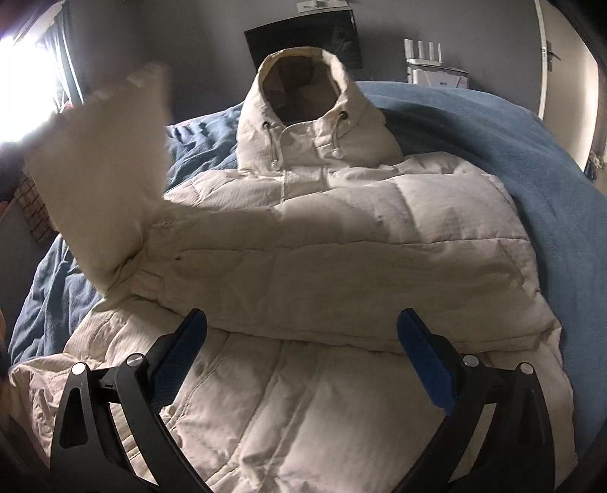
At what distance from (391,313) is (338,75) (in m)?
0.355

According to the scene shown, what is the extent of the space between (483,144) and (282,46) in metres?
1.426

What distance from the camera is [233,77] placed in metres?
1.381

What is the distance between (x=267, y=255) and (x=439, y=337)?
6.85 inches

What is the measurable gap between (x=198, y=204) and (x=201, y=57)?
1810 millimetres

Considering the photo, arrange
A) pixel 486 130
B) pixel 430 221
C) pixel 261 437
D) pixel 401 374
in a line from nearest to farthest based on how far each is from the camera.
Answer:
1. pixel 261 437
2. pixel 401 374
3. pixel 430 221
4. pixel 486 130

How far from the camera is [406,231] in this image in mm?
203

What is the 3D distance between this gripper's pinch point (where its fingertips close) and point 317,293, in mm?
54

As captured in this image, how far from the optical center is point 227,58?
1.260 meters

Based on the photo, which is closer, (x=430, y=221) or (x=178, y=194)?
(x=430, y=221)

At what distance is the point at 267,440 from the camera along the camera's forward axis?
0.101 meters

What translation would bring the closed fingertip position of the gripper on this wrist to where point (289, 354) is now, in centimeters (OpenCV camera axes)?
(-1.1, 4.4, 3.3)

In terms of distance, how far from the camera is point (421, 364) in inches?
3.08

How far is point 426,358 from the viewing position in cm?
7.5

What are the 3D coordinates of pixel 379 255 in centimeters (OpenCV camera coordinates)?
(6.5, 0.8, 19.2)

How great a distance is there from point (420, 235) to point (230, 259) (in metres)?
0.188

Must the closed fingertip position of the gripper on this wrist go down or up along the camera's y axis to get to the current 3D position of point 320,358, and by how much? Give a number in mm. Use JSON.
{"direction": "down", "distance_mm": 42}

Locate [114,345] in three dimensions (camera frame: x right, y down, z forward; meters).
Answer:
(-0.201, 0.106, 0.171)

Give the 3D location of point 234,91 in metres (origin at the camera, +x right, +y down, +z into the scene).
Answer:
(-0.529, -1.198, 1.460)

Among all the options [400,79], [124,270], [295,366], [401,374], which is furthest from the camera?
[400,79]

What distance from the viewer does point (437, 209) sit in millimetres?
204

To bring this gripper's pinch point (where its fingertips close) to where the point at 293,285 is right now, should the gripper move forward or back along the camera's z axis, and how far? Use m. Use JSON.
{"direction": "forward", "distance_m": 0.064}

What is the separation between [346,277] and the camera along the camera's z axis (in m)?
0.185

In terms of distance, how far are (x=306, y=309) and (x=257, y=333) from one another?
45mm

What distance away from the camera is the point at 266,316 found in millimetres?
182

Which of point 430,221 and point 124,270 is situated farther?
point 124,270

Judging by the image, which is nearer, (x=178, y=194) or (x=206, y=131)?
(x=178, y=194)
